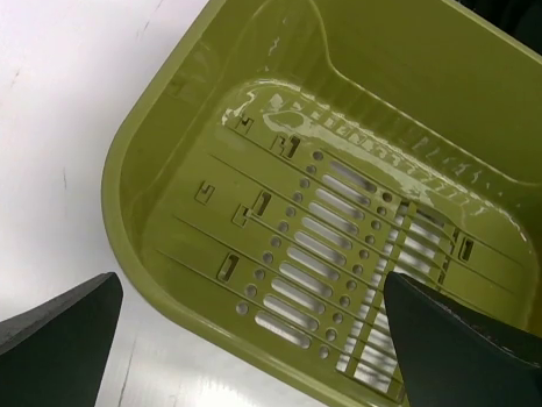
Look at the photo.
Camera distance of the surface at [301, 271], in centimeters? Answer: About 39.5 cm
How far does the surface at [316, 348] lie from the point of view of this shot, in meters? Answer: About 0.377 m
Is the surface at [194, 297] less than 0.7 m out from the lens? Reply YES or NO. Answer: YES
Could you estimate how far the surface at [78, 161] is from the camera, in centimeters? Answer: About 39.1 cm
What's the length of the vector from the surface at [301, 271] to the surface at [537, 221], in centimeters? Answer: About 23.7 cm
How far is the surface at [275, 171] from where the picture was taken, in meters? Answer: About 0.413 m
